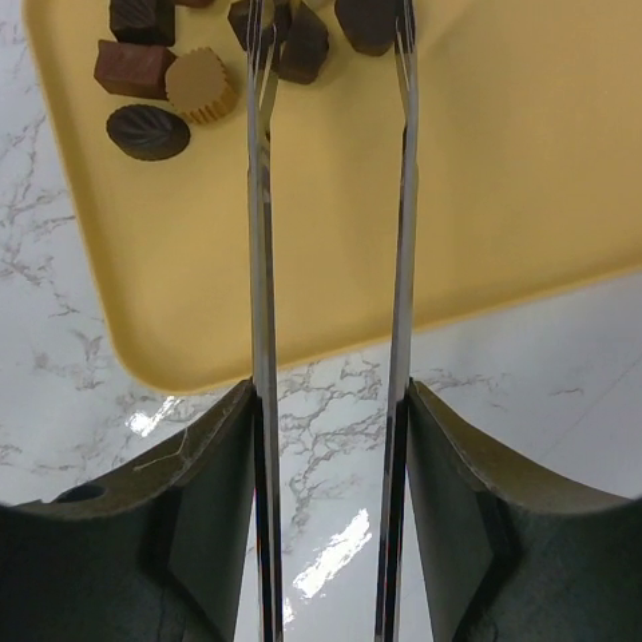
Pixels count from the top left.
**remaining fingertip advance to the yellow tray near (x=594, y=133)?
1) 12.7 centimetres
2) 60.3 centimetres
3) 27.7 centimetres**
1

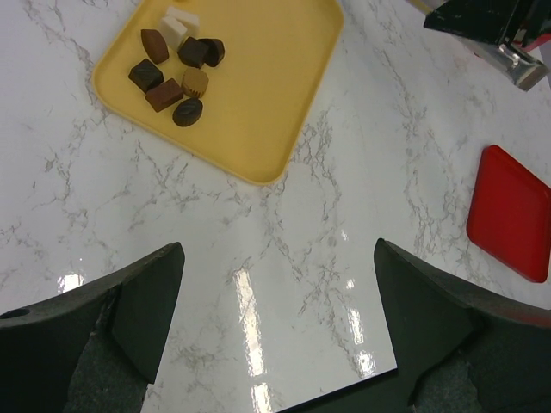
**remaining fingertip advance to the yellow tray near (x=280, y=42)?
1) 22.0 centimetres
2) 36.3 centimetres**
2

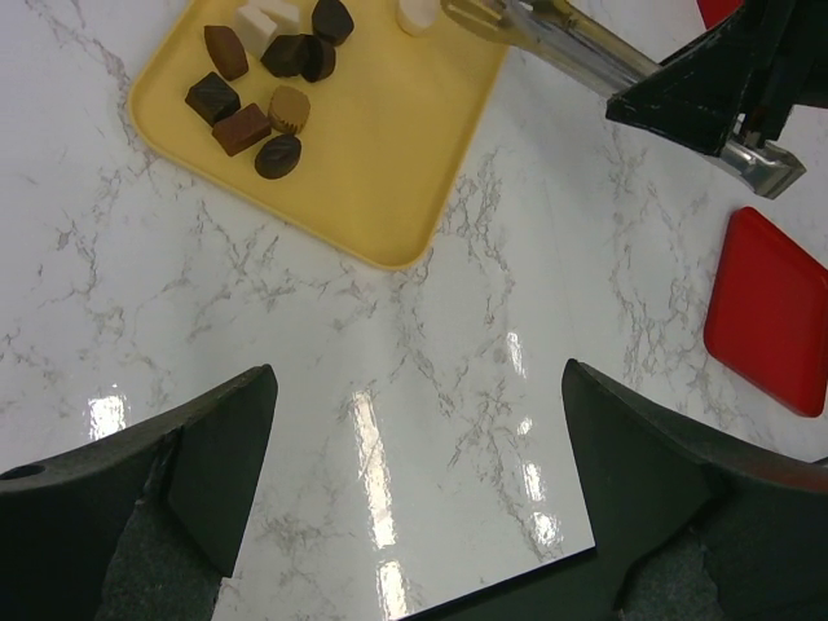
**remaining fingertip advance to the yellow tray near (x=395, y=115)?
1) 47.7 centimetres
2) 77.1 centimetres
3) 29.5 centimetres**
3

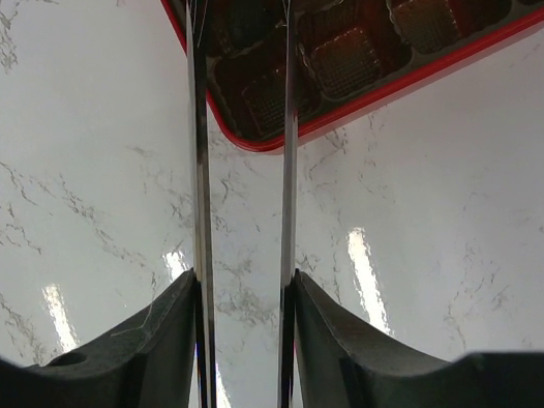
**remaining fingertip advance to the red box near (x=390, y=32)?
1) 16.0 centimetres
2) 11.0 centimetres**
2

